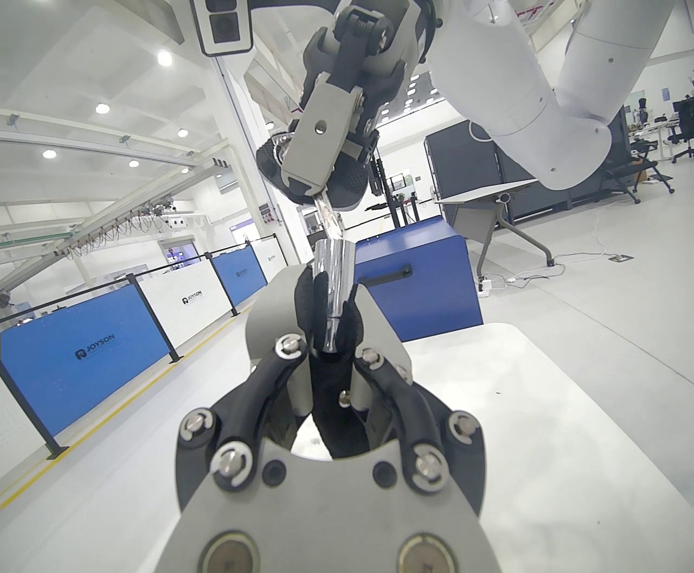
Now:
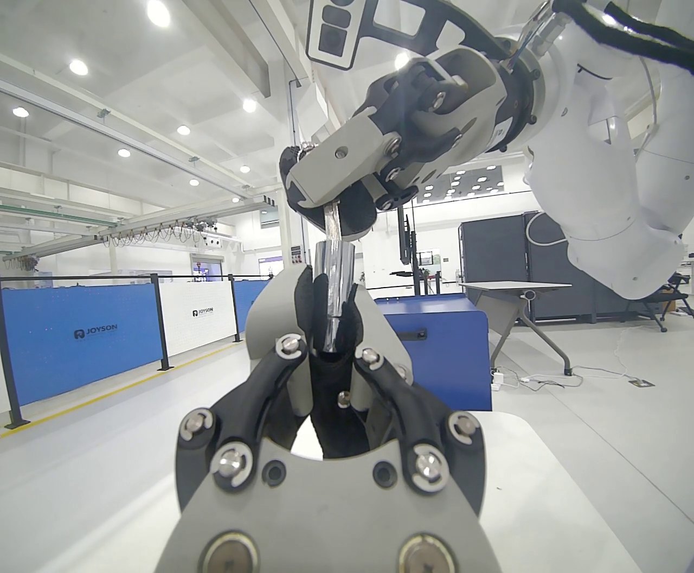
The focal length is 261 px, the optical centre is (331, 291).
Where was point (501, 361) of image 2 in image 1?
[487, 267]
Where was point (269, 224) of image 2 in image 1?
[228, 188]
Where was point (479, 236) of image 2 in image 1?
[445, 147]
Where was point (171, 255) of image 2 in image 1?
[138, 248]
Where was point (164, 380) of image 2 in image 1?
[179, 370]
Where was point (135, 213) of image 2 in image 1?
[86, 215]
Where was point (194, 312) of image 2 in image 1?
[184, 300]
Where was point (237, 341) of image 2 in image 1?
[235, 314]
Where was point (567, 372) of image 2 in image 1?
[549, 263]
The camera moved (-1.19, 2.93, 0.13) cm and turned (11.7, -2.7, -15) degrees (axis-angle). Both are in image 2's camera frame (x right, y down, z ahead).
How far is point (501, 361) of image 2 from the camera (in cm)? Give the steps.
Match in image 1: (487, 267)
Lens distortion: small
With the camera's turn undone = (487, 267) rotated by (-11.7, 2.7, 15) degrees = (501, 365)
Parallax in y = 365 - 361 = 4 px, too small to triangulate
Estimated depth ~ 251.9 cm
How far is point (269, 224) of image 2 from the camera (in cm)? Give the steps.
Match in image 1: (228, 188)
Lens distortion: small
With the camera's turn undone = (228, 188) rotated by (-11.7, 2.7, 15) degrees = (269, 227)
Parallax in y = 227 - 224 = 3 px, too small to triangulate
Estimated depth ~ 641.0 cm
